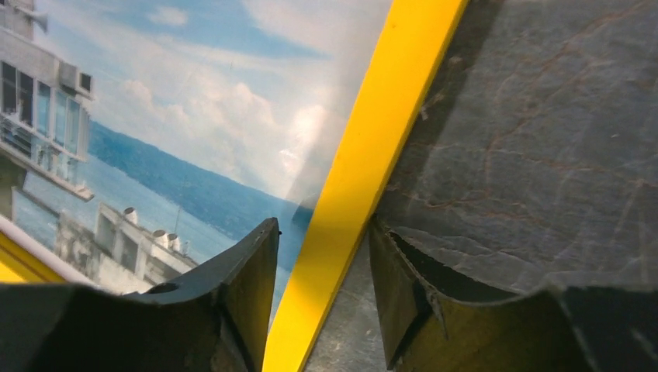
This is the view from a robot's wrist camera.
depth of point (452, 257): 0.144 m
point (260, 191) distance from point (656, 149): 0.154 m
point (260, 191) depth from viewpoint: 0.167 m
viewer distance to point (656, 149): 0.110 m
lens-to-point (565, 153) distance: 0.119 m
